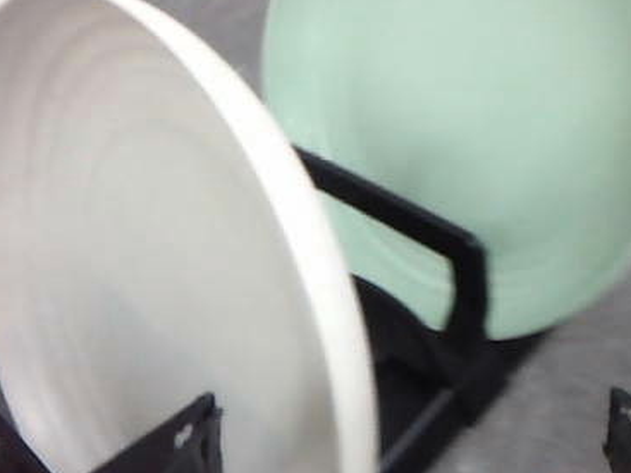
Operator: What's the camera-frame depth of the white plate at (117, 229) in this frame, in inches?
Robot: 10.5
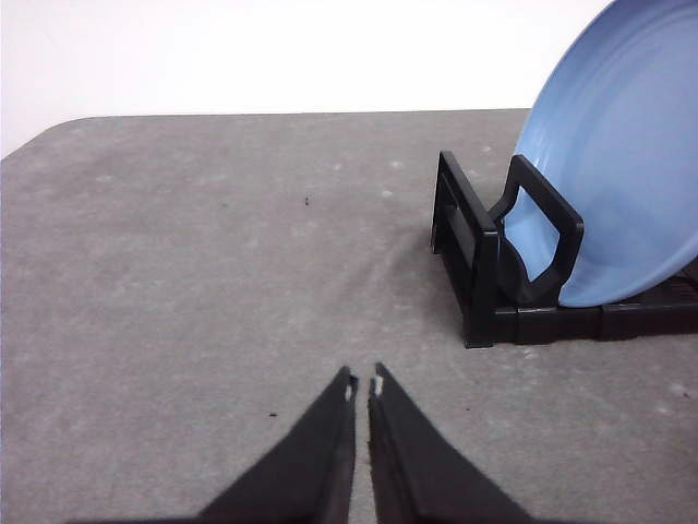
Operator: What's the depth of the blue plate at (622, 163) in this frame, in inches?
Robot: 13.1
